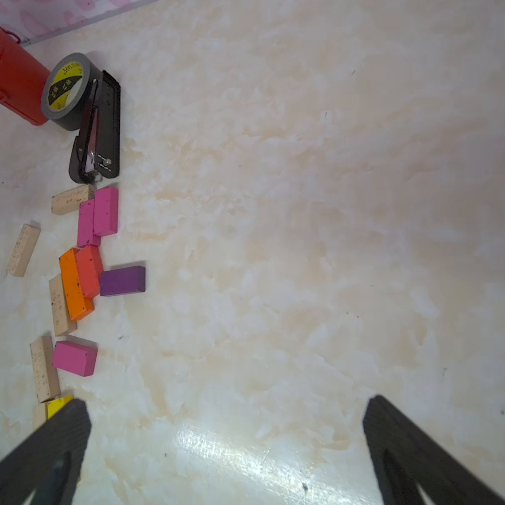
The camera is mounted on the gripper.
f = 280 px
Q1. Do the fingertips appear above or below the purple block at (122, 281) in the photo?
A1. Below.

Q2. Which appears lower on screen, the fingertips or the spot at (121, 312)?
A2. The fingertips.

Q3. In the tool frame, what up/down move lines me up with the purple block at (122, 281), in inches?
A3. Down by 3.7 in.

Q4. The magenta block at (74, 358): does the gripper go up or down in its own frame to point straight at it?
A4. Down.

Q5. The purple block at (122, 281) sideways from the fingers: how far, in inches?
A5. Left by 4.8 in.

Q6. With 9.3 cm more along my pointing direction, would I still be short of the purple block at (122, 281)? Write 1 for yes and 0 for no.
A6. 1

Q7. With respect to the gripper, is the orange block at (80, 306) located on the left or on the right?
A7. Left.

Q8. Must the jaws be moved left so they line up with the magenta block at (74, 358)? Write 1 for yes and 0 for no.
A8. 1

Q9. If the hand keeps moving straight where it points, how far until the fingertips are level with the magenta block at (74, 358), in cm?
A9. 19.4 cm.

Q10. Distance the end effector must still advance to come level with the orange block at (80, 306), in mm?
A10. 233 mm.

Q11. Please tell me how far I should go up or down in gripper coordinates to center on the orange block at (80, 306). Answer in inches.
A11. Down by 5.2 in.

